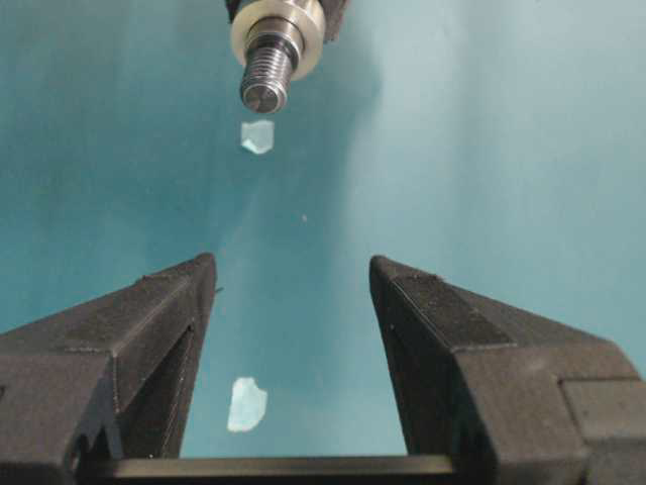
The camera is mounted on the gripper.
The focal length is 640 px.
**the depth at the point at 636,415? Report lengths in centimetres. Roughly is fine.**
approx. 7 centimetres

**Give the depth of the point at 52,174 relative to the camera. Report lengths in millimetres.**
approx. 192 millimetres

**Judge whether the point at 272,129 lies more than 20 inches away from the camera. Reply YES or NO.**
NO

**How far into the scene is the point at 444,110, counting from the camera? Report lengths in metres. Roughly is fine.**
approx. 0.21 metres

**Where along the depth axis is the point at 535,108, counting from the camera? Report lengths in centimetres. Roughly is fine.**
approx. 22 centimetres

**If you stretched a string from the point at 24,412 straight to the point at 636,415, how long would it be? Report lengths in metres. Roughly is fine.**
approx. 0.07 metres

